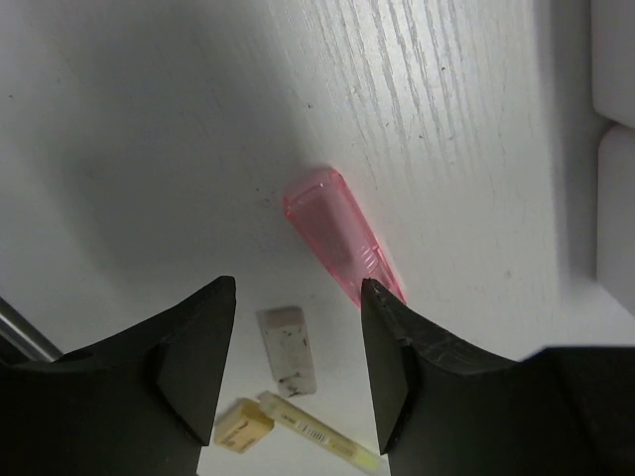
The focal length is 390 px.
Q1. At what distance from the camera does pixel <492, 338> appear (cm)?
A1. 21.7 centimetres

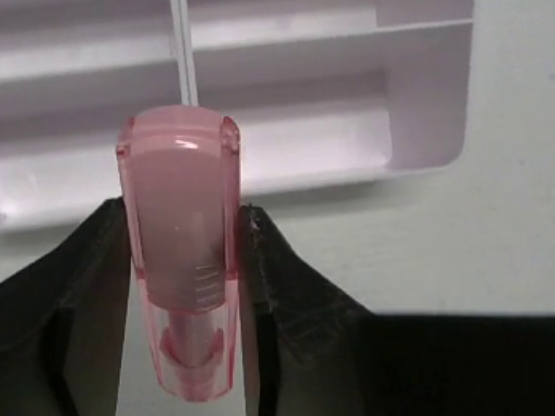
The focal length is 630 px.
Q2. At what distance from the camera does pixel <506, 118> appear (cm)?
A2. 30.3 centimetres

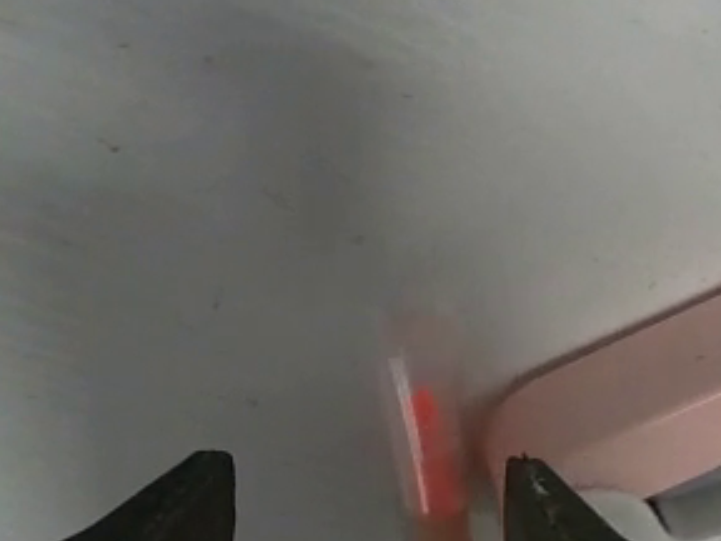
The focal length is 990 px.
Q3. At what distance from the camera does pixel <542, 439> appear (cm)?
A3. 15.4 centimetres

